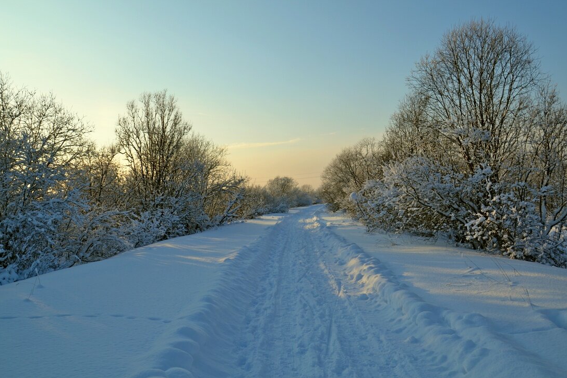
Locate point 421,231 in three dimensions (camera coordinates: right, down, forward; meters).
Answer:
(5.87, 1.80, 13.85)

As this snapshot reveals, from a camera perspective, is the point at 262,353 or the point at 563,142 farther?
the point at 563,142

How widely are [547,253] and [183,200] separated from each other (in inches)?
762

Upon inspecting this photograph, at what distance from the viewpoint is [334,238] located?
1658 centimetres

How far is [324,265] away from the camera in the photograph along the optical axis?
10.6 m

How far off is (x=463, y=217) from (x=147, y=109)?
20.7 meters

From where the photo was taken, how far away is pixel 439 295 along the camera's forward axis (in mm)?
6486

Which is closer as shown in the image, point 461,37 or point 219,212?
point 461,37

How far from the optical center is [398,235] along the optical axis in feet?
54.1

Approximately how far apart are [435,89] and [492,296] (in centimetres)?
1004

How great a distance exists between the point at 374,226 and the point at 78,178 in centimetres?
1335

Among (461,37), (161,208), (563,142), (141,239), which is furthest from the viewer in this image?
(161,208)

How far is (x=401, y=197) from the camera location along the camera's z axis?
40.8ft

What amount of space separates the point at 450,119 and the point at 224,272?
33.7 feet

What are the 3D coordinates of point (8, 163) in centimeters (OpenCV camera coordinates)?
(-867, -79, 1030)

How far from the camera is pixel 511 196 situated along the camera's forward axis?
977 cm

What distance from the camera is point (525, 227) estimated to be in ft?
32.6

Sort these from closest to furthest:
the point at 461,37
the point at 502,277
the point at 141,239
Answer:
1. the point at 502,277
2. the point at 461,37
3. the point at 141,239

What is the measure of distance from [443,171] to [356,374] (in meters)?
9.75

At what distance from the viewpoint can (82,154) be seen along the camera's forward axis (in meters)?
13.0

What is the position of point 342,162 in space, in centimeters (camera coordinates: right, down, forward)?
(792, -351, 4356)

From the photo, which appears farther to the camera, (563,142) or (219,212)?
(219,212)

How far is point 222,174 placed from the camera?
26.2 meters
